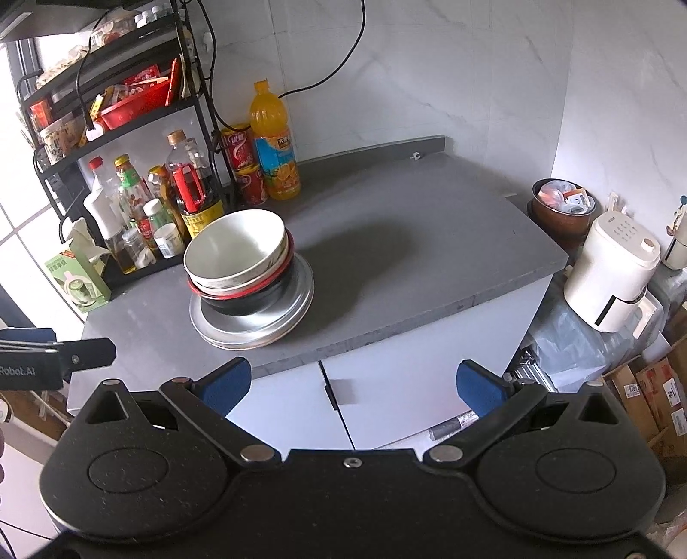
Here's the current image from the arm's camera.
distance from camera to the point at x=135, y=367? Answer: It's 44.9 centimetres away.
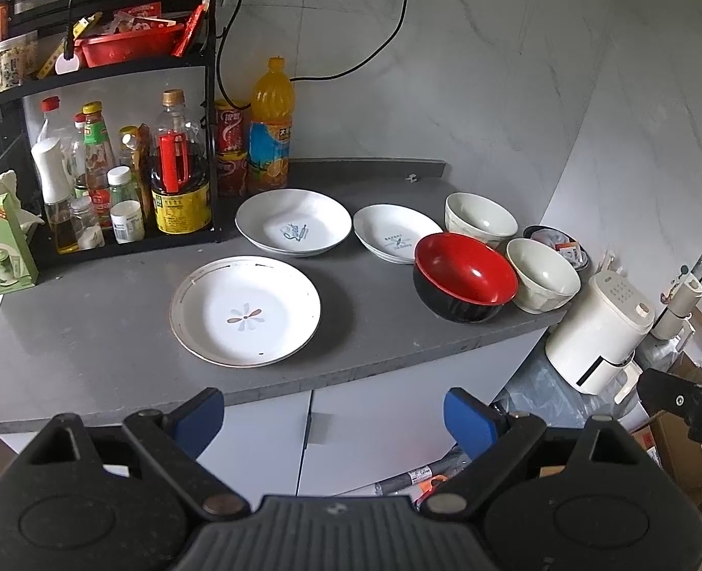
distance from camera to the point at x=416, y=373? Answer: It's 58.5 centimetres away.
